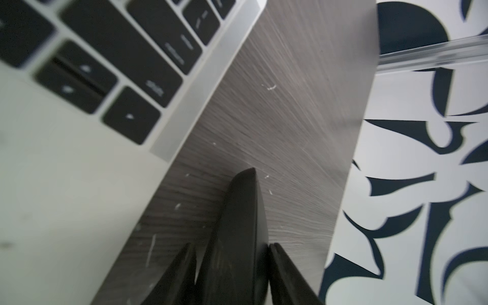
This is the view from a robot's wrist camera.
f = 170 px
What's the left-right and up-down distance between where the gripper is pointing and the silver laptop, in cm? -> Translate 4.7 cm to the left and 8.5 cm up.
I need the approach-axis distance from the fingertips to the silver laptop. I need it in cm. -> 0.7 cm forward.
